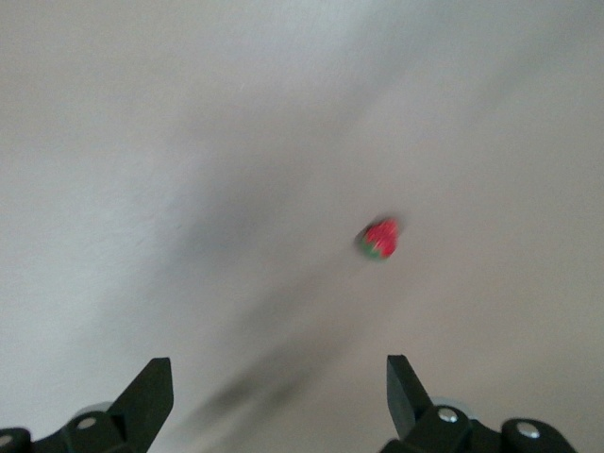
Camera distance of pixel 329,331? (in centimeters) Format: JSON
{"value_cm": 38.3}

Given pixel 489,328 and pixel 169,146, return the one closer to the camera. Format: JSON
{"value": "pixel 169,146"}

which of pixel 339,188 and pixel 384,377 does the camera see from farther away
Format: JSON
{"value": "pixel 384,377"}

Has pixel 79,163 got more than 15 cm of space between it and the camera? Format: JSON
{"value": true}

